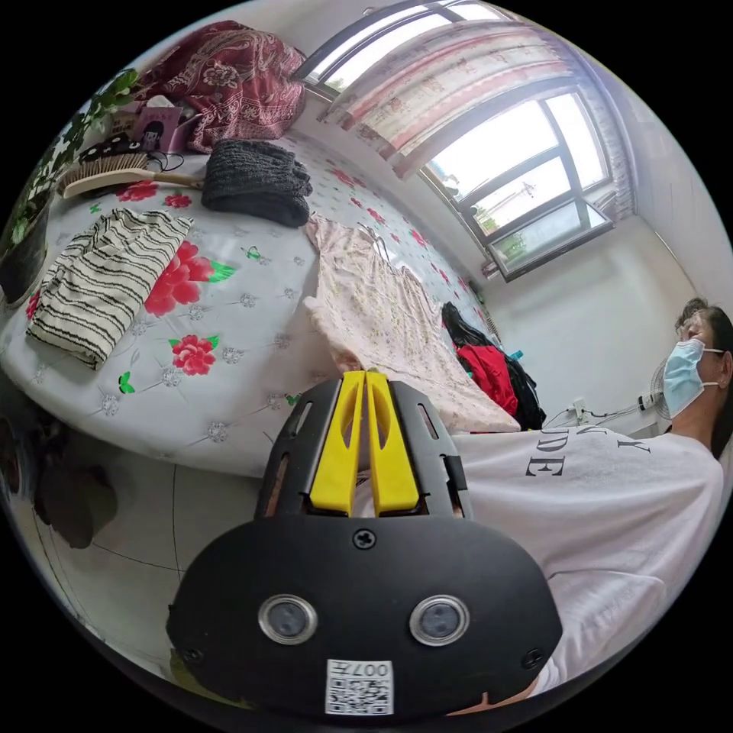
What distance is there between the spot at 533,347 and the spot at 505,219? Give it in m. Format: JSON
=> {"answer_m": 1.38}
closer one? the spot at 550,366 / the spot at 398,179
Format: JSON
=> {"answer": "spot at 398,179"}
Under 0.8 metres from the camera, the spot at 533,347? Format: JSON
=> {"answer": false}
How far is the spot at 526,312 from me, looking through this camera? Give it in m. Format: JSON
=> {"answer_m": 1.81}
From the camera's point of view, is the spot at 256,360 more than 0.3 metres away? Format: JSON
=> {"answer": true}
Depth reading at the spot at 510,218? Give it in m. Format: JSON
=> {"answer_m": 1.63}
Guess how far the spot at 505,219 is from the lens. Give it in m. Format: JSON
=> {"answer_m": 1.65}
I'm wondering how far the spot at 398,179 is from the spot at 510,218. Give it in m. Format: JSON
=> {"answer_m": 1.35}
